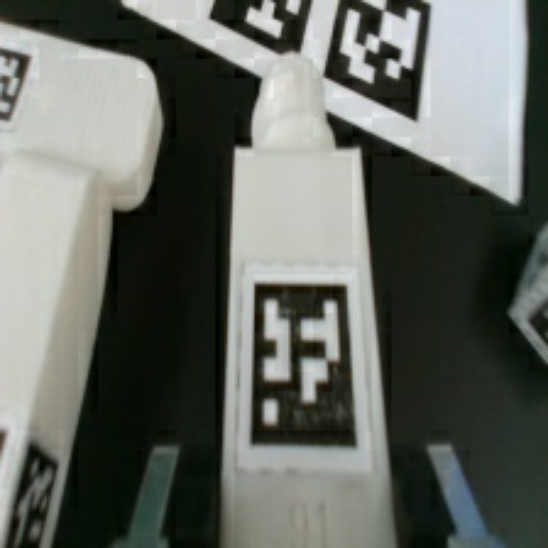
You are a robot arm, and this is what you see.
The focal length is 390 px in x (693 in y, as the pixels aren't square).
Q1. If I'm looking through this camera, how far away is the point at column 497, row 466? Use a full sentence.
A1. Relative to the camera, the point at column 497, row 466 sits at a depth of 150 mm.

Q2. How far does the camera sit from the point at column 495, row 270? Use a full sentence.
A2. The point at column 495, row 270 lies at roughly 172 mm from the camera.

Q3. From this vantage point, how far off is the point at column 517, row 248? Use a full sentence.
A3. The point at column 517, row 248 is at a depth of 175 mm.

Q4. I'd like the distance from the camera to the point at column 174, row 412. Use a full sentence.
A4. Along the camera's viewing axis, the point at column 174, row 412 is 149 mm out.

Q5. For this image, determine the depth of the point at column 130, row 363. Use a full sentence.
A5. The point at column 130, row 363 lies at roughly 153 mm from the camera.

